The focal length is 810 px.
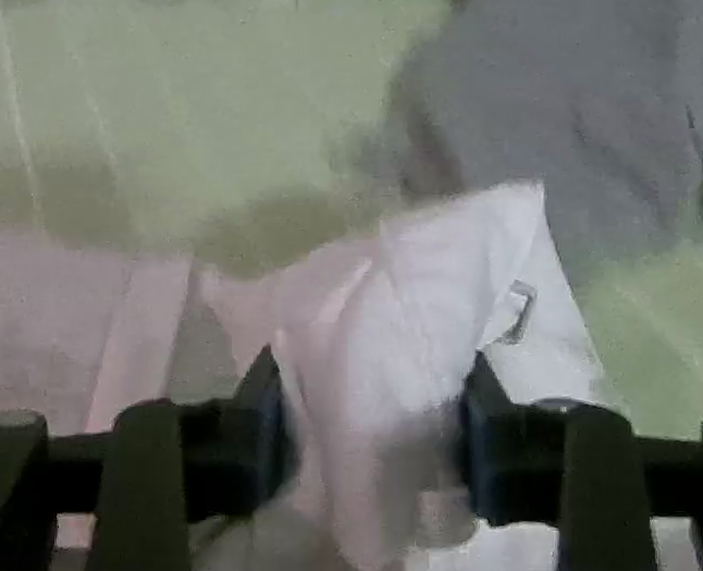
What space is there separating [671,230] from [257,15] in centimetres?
23.8

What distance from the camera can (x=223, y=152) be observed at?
33.0cm

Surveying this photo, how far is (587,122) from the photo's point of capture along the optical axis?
0.303m

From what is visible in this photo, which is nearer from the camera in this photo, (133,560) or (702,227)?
(133,560)

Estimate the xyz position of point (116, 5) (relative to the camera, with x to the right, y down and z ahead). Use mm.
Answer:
(-129, -149, 411)

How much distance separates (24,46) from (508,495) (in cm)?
37.1

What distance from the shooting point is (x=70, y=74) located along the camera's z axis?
0.366 metres

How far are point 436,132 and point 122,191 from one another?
12.6 cm

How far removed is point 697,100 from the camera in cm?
30.2

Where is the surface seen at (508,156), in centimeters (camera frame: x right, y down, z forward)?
(5.8, -4.8, 29.6)

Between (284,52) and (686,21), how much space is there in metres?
0.191

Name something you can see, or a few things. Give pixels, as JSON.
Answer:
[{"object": "pale pink garment", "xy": [406, 285]}]

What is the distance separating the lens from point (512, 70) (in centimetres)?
32.6

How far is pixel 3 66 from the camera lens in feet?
1.216

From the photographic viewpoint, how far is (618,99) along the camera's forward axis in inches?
12.10

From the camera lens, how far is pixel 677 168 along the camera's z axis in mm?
286
